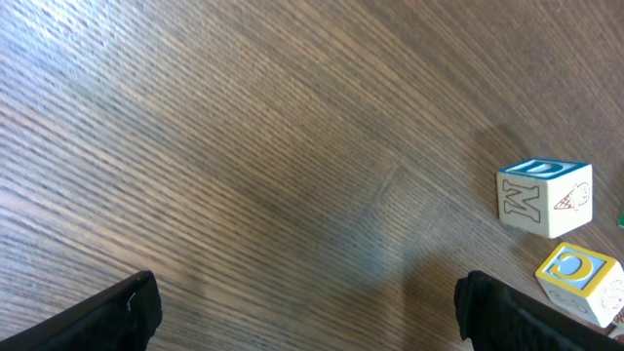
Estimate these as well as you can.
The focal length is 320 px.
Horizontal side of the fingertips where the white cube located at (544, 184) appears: right
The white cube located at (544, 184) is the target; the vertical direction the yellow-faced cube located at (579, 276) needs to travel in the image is up.
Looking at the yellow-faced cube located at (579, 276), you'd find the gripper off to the left in this shot.
